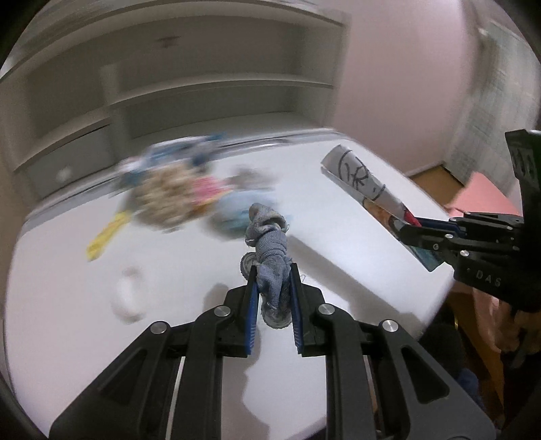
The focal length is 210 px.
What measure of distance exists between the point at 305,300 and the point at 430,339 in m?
0.190

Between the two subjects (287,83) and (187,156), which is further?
(287,83)

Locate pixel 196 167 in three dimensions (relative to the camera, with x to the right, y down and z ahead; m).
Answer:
(-0.107, -0.076, 0.278)

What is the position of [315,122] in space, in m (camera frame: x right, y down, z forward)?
(0.125, -0.273, 0.525)

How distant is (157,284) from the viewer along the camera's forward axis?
17.4cm

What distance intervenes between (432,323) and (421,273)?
7.0 centimetres

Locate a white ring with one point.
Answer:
(127, 294)

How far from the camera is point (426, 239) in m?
0.129

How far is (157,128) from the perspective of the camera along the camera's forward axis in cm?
41.4

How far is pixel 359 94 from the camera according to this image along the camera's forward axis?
28.39 inches

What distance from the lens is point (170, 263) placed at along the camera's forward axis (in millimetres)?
193

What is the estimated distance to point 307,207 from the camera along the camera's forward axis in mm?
273

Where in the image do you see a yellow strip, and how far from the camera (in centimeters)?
[107,234], 19.2 centimeters

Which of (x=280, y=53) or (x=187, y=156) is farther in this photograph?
(x=280, y=53)

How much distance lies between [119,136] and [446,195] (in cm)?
266.6

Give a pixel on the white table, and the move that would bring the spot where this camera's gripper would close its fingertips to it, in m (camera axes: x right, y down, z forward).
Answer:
[169, 282], offset (-0.098, 0.024, 0.047)

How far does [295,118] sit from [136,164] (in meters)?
0.430

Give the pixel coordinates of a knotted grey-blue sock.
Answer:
[271, 250]

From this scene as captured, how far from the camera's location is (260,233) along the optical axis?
0.127m

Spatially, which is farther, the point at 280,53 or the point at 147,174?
the point at 280,53

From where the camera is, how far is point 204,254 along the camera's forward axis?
0.206 m

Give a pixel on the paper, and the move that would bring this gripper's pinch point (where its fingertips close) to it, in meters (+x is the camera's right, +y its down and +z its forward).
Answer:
(358, 176), offset (0.079, -0.075, 0.043)
